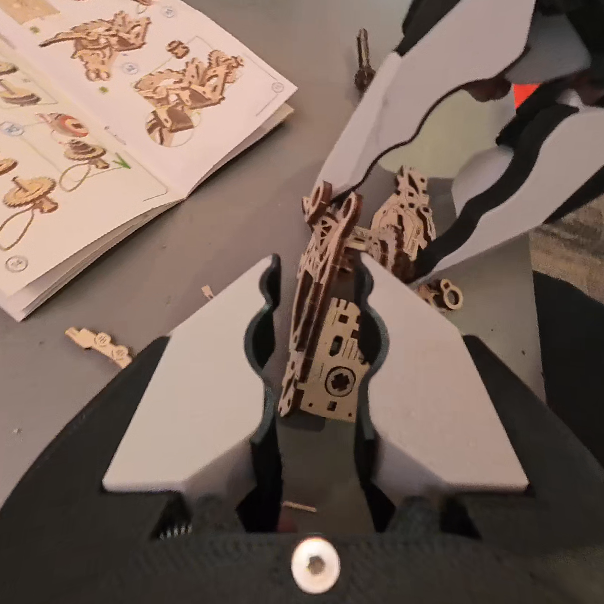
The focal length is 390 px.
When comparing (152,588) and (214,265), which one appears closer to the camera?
(152,588)

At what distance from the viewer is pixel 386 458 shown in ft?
0.223

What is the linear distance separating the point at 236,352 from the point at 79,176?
5.04 inches

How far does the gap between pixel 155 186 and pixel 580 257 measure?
1.538 meters

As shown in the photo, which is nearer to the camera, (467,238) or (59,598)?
(59,598)

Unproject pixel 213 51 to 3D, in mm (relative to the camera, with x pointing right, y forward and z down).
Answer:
(-47, 209, -135)

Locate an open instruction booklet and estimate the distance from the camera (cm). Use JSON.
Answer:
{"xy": [56, 86], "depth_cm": 19.2}

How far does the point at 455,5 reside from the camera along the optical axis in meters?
0.115

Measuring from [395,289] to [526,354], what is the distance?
157mm

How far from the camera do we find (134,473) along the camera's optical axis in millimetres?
66

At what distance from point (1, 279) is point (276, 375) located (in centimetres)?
10.9

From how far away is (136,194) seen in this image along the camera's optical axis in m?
0.176

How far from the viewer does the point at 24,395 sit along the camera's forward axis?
148 mm

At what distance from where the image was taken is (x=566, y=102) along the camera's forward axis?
0.465 ft

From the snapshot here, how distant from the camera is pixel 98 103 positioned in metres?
0.192

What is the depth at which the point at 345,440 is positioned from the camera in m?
0.176

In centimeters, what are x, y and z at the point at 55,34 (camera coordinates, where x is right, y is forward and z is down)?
(-12.1, 19.6, -13.3)

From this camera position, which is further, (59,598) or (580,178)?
(580,178)
